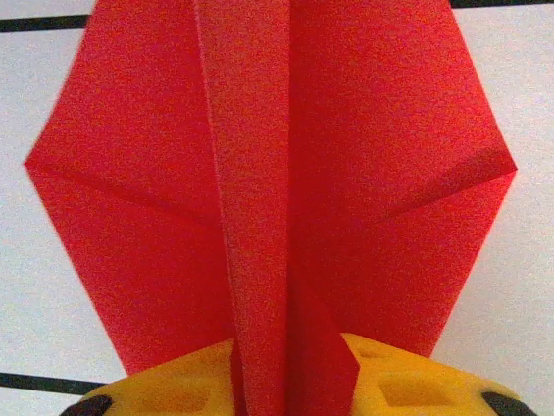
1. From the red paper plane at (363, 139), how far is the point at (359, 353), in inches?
Estimated: 1.9 in.
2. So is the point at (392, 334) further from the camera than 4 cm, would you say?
yes
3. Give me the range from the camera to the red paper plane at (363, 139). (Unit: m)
It's about 0.092 m away.
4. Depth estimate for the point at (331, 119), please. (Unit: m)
Somewhere near 0.093 m.
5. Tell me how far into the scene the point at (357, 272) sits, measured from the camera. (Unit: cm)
Approximately 9.2 cm.
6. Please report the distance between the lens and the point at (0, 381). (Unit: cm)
Roughly 10.9 cm from the viewpoint.
